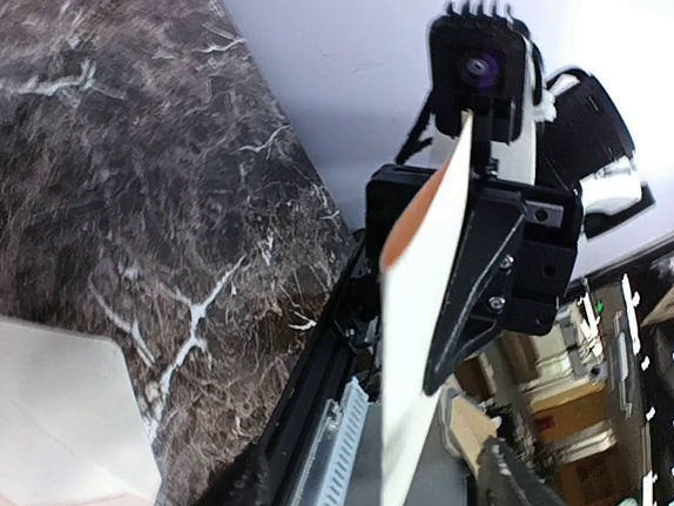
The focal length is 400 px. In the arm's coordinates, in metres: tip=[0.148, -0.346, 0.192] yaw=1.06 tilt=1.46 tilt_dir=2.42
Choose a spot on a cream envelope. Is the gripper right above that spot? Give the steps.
Cream envelope: at (76, 458)
Spot straight below the gripper: (70, 485)
Gap right in the picture: about -0.002 m
Gap up in the picture: about 0.016 m
Picture right, in the arm's axes = (cos(yaw), sin(yaw)) = (cos(1.06), sin(1.06)) = (0.489, 0.872)
Picture up, in the arm's axes = (-sin(yaw), cos(yaw)) = (-0.872, 0.489)
Move = gap right * picture right + gap up * picture up = -0.002 * (0.489, 0.872) + 0.016 * (-0.872, 0.489) = (-0.015, 0.006) m
Target = tip + move = (0.148, -0.346) + (-0.015, 0.006) = (0.133, -0.340) m
Distance to move = sqrt((-0.015)^2 + 0.006^2) = 0.016 m
Lined up (within 0.02 m)? 0.016 < 0.02, so yes
